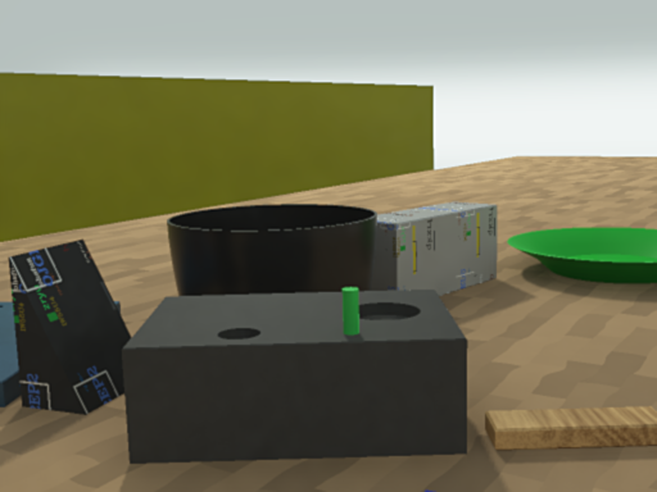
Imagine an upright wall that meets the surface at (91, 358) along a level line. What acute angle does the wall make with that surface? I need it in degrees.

27°

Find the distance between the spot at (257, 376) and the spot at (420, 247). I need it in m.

0.235 m

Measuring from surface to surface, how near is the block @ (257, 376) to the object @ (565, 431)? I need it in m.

0.010 m

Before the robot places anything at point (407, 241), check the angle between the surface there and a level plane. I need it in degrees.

90°

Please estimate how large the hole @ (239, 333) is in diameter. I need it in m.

0.015 m

